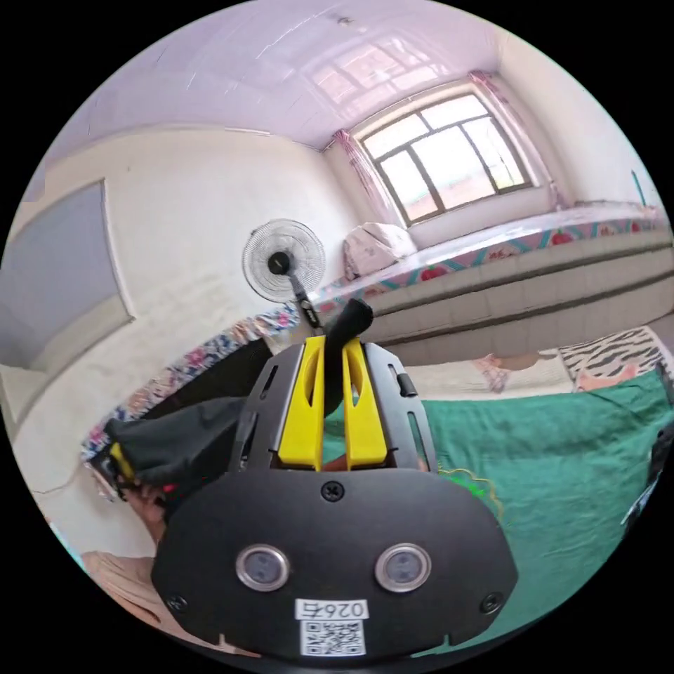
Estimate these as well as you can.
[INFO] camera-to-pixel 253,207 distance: 1.66 m
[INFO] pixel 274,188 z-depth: 1.83 m
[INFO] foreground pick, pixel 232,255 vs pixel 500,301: pixel 500,301
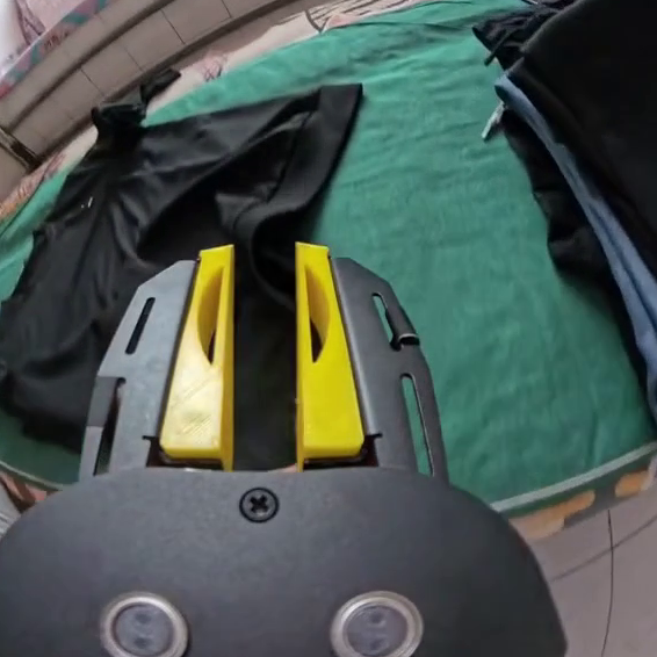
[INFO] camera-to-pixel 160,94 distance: 0.74 m
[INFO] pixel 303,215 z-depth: 0.41 m
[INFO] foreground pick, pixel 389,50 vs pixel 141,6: pixel 389,50
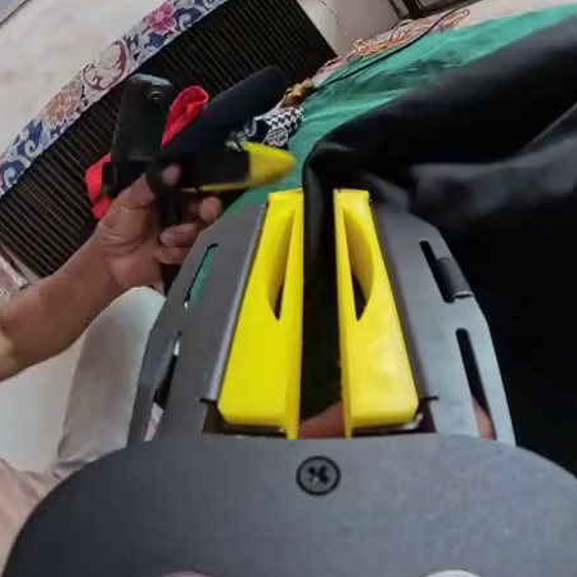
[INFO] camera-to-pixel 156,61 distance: 1.17 m
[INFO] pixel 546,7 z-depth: 0.48 m
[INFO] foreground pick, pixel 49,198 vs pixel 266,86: pixel 266,86
